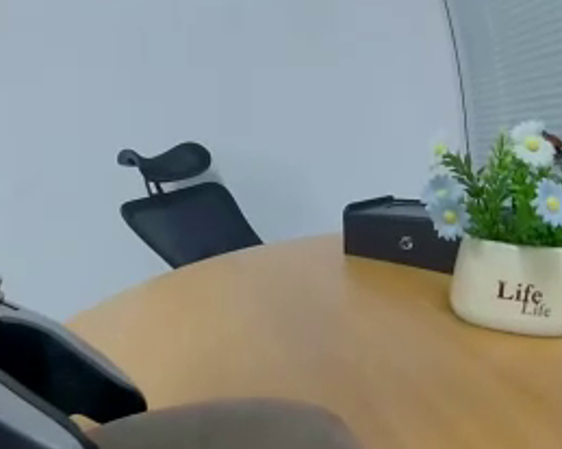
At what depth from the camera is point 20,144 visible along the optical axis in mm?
1197

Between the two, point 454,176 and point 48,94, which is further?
point 48,94

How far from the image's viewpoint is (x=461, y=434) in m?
0.168

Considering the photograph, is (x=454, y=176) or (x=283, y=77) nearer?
(x=454, y=176)

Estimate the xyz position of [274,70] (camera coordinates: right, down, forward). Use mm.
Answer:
(-7, -565, 1259)

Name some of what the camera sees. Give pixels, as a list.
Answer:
- case (235, 439)

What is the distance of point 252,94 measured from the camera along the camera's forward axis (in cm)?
126.5

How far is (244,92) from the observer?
1261mm

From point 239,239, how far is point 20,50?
1.249 meters

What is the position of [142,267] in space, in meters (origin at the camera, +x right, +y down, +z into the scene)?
(-0.583, 0.163, 1.319)

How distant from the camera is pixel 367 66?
126.9cm

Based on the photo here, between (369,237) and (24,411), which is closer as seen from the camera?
(24,411)

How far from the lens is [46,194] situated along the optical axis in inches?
48.65

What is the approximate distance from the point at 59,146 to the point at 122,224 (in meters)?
0.432

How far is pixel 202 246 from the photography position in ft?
3.443

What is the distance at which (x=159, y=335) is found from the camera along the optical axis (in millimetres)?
347

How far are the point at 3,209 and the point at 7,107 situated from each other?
464 millimetres

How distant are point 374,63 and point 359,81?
0.089 m
